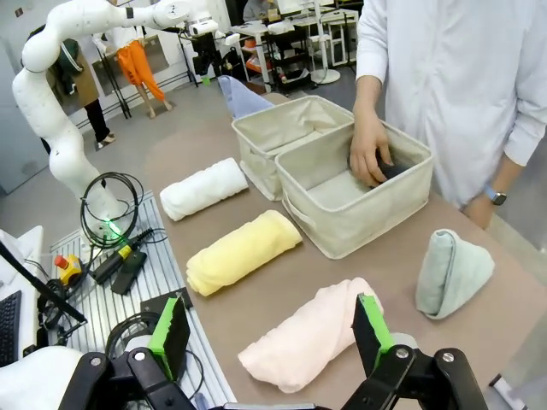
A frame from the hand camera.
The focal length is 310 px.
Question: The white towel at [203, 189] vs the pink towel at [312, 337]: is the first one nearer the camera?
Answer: nope

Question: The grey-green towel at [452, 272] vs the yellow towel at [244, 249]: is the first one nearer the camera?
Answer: yep

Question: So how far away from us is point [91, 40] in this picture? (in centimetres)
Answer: 299.5

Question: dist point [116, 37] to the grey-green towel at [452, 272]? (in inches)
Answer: 150.2

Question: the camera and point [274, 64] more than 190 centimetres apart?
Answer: yep

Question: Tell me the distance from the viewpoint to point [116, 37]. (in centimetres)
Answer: 283.6

